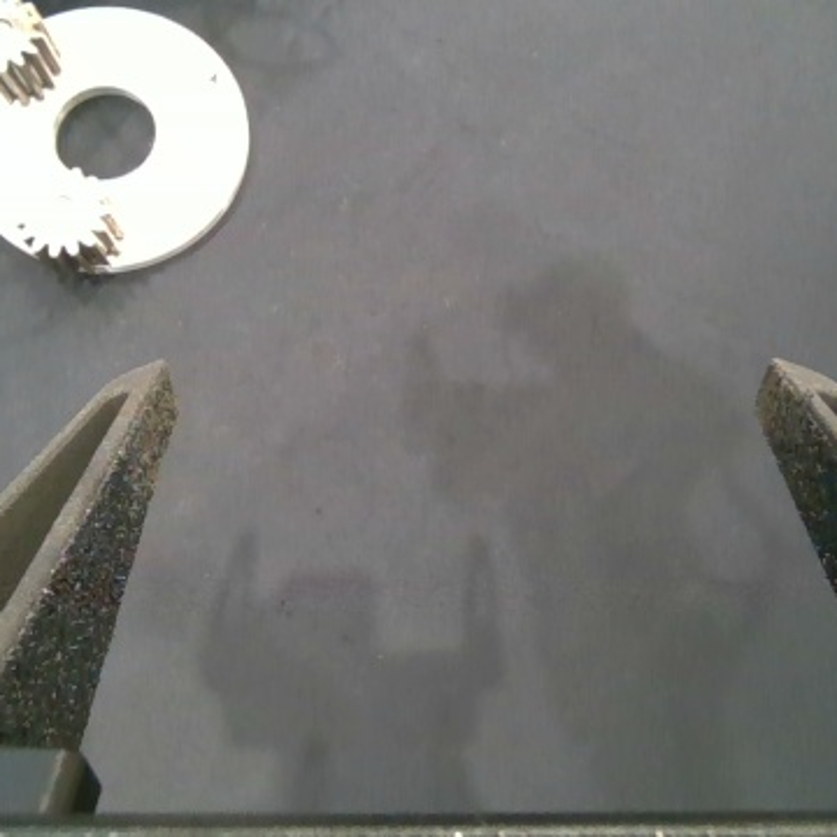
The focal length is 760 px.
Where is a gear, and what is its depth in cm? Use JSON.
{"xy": [73, 233], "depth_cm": 34.5}
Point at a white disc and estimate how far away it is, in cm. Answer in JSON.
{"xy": [136, 56], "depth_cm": 37.2}
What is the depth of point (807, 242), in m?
0.394
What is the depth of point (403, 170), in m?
0.383
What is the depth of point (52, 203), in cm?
35.2
